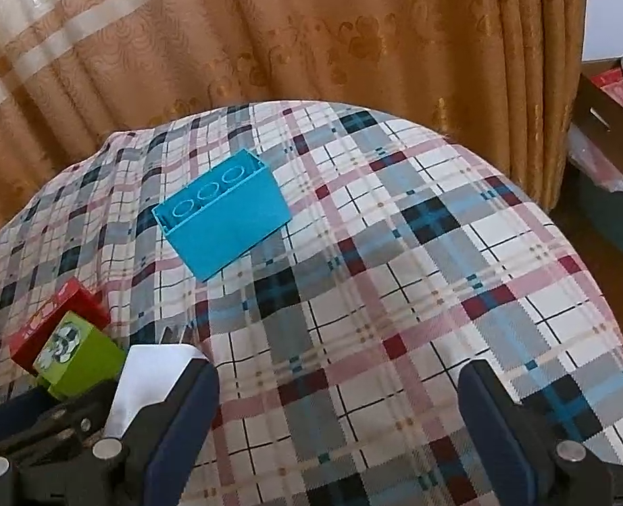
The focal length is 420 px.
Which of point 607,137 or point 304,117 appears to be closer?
point 304,117

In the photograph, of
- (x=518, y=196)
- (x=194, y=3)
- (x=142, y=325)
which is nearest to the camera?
(x=518, y=196)

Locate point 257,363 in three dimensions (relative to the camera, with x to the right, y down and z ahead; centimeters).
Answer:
(-2.4, 4.8, 17.6)

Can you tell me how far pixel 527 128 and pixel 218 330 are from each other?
692mm

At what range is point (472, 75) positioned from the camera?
2.006 ft

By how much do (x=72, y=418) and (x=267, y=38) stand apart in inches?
20.00

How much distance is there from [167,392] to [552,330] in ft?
0.50

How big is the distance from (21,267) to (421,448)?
0.35 m

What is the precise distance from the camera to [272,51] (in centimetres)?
51.4

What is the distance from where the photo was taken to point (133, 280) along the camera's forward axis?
24.3 cm

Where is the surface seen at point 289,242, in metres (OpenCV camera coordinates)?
(-0.012, -0.006, 0.219)

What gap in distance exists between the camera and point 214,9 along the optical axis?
444mm

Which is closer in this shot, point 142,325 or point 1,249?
point 142,325

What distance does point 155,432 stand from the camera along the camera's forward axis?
82mm

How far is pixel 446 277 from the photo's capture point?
0.17 meters

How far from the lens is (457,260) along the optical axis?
16.9 cm

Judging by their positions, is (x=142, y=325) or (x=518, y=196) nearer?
(x=518, y=196)

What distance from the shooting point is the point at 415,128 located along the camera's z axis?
0.801ft

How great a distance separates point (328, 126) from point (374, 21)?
1.310 feet

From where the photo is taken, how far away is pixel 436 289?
164mm

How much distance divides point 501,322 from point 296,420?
3.41 inches

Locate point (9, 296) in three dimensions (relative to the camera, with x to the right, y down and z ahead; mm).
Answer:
(-261, 37, 286)

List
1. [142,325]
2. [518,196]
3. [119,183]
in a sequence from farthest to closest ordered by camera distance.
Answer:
1. [119,183]
2. [142,325]
3. [518,196]
